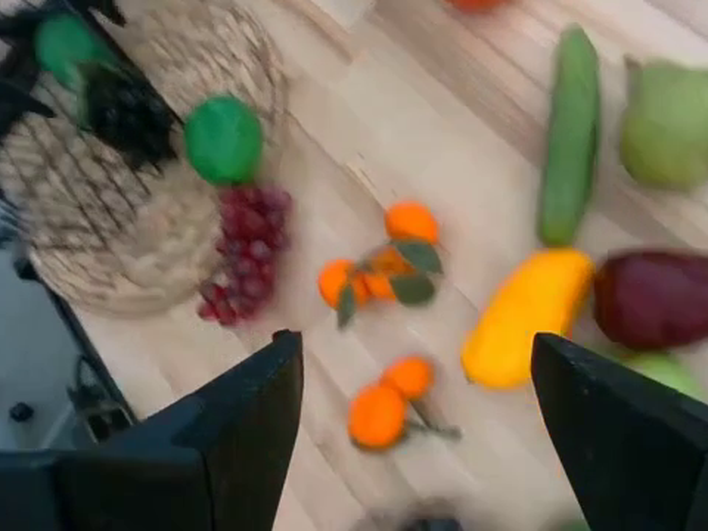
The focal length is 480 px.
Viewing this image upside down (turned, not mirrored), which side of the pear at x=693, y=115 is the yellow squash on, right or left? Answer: right
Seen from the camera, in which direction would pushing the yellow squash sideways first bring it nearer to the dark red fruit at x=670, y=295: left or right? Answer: right
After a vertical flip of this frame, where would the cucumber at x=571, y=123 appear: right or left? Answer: right
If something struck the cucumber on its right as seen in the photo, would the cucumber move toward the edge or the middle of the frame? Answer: the middle
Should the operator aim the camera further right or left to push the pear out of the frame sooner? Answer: left
